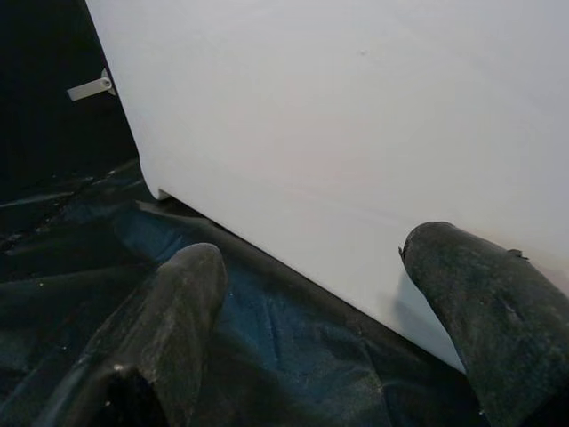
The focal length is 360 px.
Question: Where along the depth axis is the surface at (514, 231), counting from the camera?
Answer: 104 mm.

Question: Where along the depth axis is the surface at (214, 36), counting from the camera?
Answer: 194 mm.

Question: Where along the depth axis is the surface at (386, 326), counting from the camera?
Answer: 208 mm.

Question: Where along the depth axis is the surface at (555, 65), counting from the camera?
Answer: 87 mm.

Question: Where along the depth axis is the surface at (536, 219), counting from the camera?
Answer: 98 mm.

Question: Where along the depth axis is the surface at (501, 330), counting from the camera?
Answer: 65 mm.

